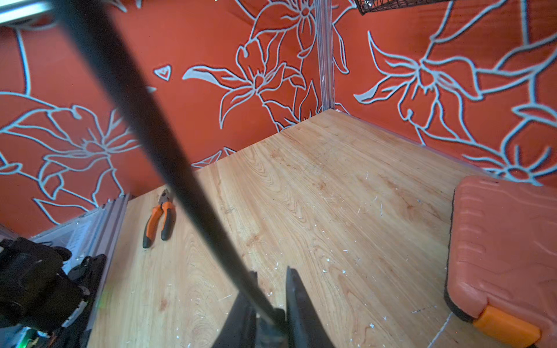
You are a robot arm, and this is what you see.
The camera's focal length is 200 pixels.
1. Given the gripper's current pointing direction, how far ahead of the fingertips is the orange case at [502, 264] in cm?
The orange case is 8.4 centimetres ahead.
2. Which way to the orange case from the tool tip, left or right?
Pretty sure it's right.
